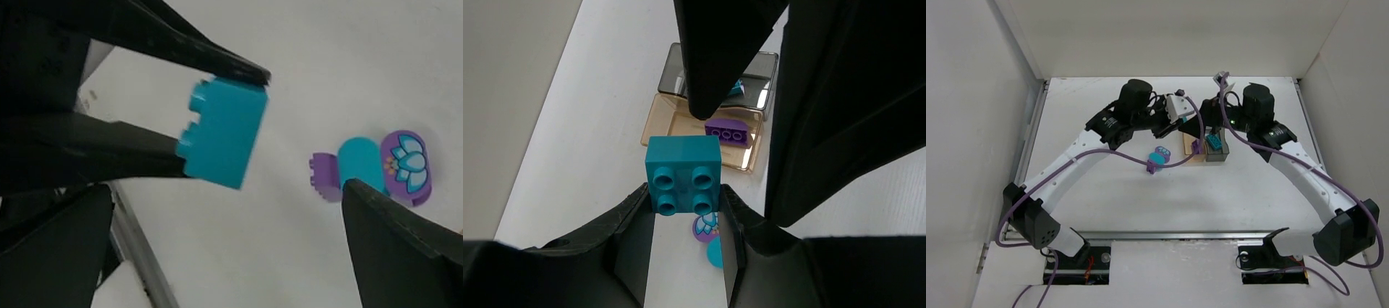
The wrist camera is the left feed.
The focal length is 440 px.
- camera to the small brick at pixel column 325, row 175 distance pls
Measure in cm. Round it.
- 39 cm
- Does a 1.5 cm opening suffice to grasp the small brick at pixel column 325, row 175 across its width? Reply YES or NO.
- NO
